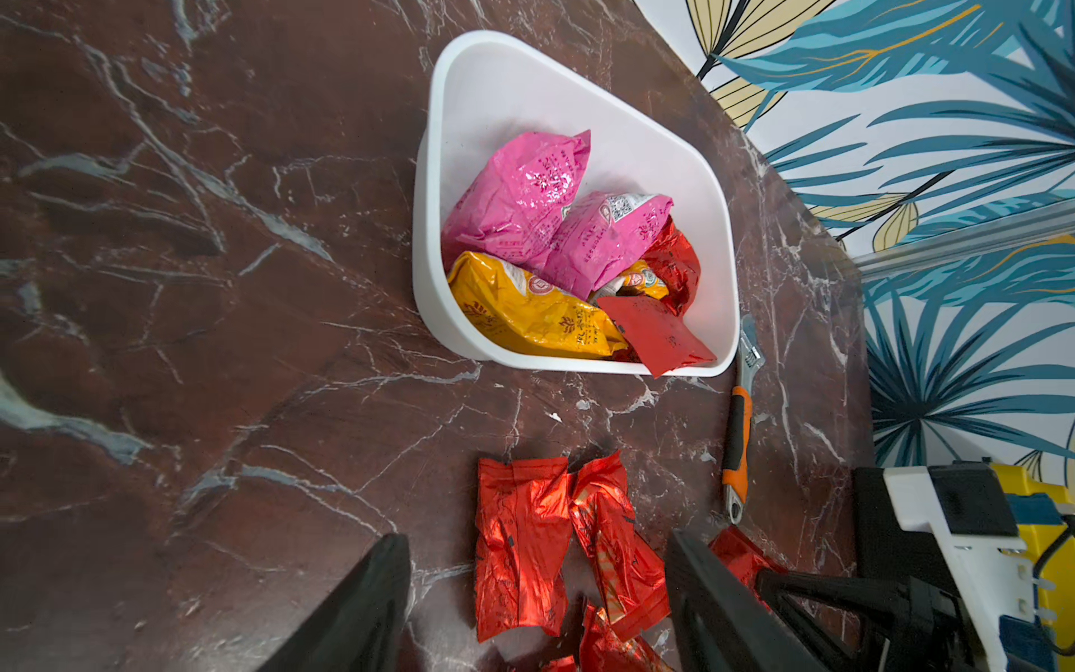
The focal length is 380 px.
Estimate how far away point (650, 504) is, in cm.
30.0
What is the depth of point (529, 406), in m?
0.250
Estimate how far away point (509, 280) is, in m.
0.193
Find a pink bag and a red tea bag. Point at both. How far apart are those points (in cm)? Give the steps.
Pink bag: pixel (505, 218), depth ≈ 19.2 cm
Red tea bag: pixel (524, 523), depth ≈ 20.6 cm
Offset in the image plane ≈ 15.3 cm
Depth offset = 20.6 − 19.2 = 1.4 cm
Straight-line distance = √(offset in the image plane² + depth offset²) = √(15.3² + 1.4²) = 15.4 cm
